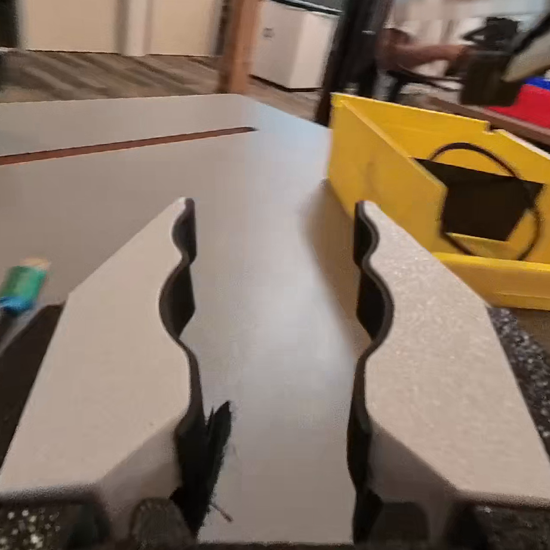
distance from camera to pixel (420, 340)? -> 8.6cm
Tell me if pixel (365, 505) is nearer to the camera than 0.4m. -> Yes
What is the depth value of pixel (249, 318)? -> 33.4cm
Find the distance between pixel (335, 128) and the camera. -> 55.4cm
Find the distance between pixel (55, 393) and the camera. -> 7.6cm
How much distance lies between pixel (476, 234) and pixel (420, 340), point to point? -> 49.1cm
